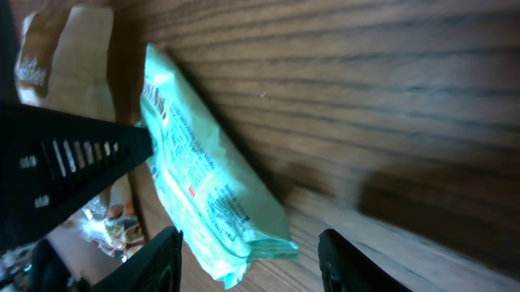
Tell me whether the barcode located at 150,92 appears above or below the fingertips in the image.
above
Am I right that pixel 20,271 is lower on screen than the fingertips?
yes
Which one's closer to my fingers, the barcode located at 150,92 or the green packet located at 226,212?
the green packet
